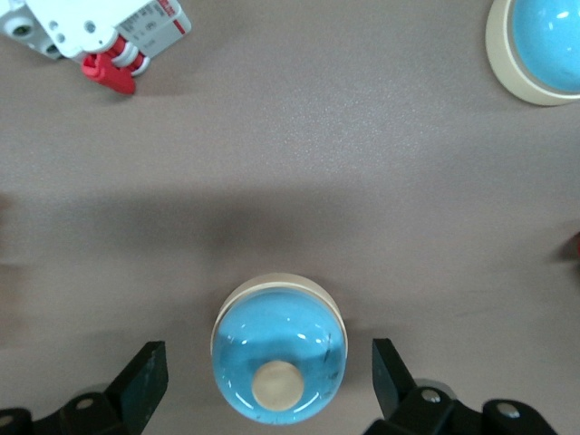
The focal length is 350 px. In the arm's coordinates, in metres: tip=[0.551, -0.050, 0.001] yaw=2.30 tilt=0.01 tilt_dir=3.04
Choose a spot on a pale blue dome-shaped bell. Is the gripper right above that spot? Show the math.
Pale blue dome-shaped bell: at (278, 337)
Where the gripper would land: (268, 346)
Offset right in the image ≈ 0.006 m
Offset up in the image ≈ 0.016 m
Image right, in the arm's axes = (cos(yaw), sin(yaw)) = (cos(2.30), sin(2.30)) = (-0.666, 0.746)
Image up, in the arm's axes = (-sin(yaw), cos(yaw)) = (-0.746, -0.666)
Move = offset right * image right + offset up * image up = 0.006 * (-0.666, 0.746) + 0.016 * (-0.746, -0.666) = (-0.016, -0.006) m
New position = tip + move = (0.551, -0.050) + (-0.016, -0.006) = (0.535, -0.056) m
Length of the move = sqrt((-0.016)^2 + (-0.006)^2) = 0.017 m
Lined up (within 0.02 m)? 0.017 < 0.02, so yes
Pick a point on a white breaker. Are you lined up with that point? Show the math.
White breaker: at (113, 36)
Where the gripper would land: (268, 346)
Offset right in the image ≈ -0.051 m
Offset up in the image ≈ 0.129 m
Image right, in the arm's axes = (cos(yaw), sin(yaw)) = (cos(2.30), sin(2.30)) = (-0.666, 0.746)
Image up, in the arm's axes = (-sin(yaw), cos(yaw)) = (-0.746, -0.666)
Move = offset right * image right + offset up * image up = -0.051 * (-0.666, 0.746) + 0.129 * (-0.746, -0.666) = (-0.062, -0.124) m
New position = tip + move = (0.551, -0.050) + (-0.062, -0.124) = (0.489, -0.174) m
Length of the move = sqrt((-0.062)^2 + (-0.124)^2) = 0.139 m
Lined up (within 0.02 m)? 0.139 >= 0.02, so no
